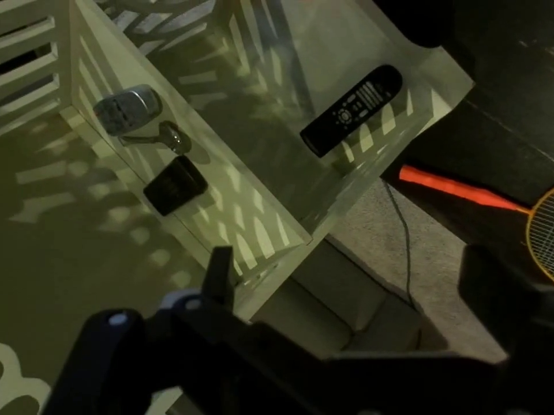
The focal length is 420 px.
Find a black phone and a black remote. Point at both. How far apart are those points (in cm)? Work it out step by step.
Black phone: at (175, 184), depth ≈ 52.8 cm
Black remote: at (353, 109), depth ≈ 67.5 cm
Offset across the image ≈ 28.2 cm
Depth offset = 67.5 - 52.8 = 14.7 cm
Straight-line distance = √(offset across the image² + depth offset²) = √(28.2² + 14.7²) = 31.8 cm
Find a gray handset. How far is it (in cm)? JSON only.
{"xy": [128, 109], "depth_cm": 47.6}
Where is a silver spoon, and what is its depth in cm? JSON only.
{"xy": [172, 137], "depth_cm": 48.1}
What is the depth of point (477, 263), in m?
0.15
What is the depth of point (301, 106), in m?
0.78
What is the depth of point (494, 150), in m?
0.69
